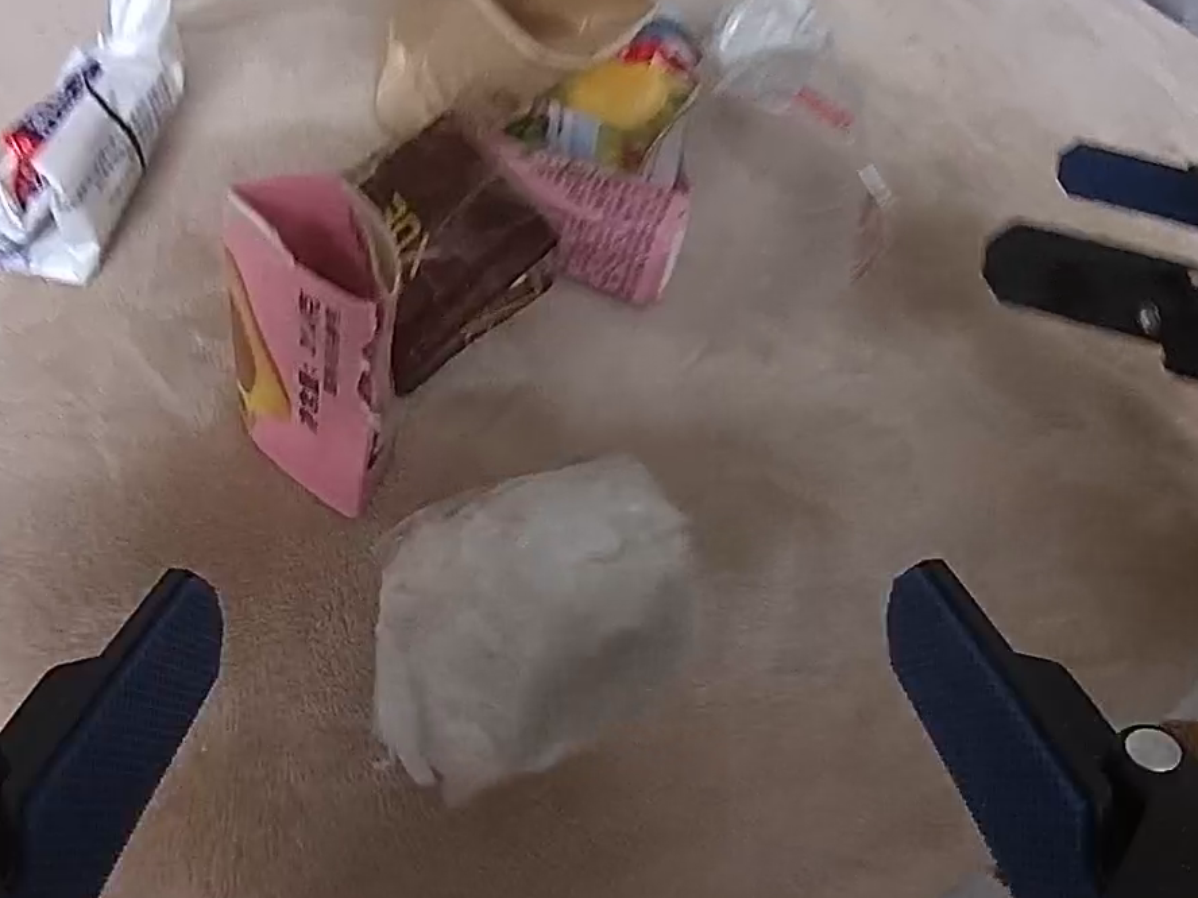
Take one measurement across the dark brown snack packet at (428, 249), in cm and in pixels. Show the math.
Actual size ≈ 5.1 cm
Endpoints: (367, 169), (489, 330)
Size in the image = √((489 − 367)² + (330 − 169)²) = 202 px
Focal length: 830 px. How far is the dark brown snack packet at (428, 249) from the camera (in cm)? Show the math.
Distance from the camera = focal length × actual size / size in the image = 830 × 5.1 / 202 = 21.0 cm
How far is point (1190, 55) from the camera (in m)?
0.714
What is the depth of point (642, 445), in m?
0.199
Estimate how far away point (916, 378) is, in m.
0.241
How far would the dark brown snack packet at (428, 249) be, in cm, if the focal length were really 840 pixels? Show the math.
Distance from the camera = focal length × actual size / size in the image = 840 × 5.1 / 202 = 21.2 cm
